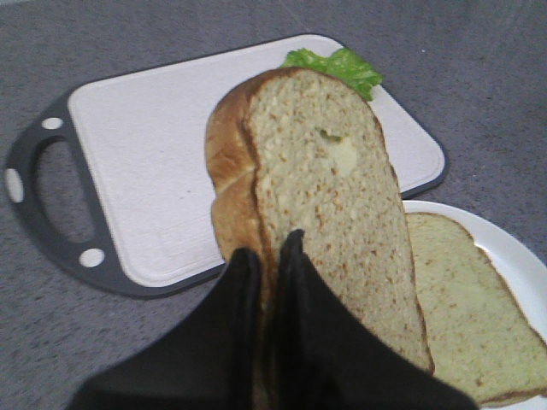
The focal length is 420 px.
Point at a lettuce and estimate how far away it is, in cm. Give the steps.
Pixel: (344, 64)
Edge pixels: (297, 50), (379, 83)
Size in pixels = sqrt((379 - 297)^2 + (83 - 50)^2) = 88 px
Physical size: about 9.6 cm
Depth = focal length * physical size / size in pixels = 420 * 9.6 / 88 = 45.8 cm
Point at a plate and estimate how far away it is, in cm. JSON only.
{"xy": [519, 266], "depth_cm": 31.7}
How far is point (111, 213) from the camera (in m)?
0.328
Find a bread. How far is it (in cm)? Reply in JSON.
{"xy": [295, 149], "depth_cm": 13.9}
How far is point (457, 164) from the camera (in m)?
0.398
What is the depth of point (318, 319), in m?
0.082
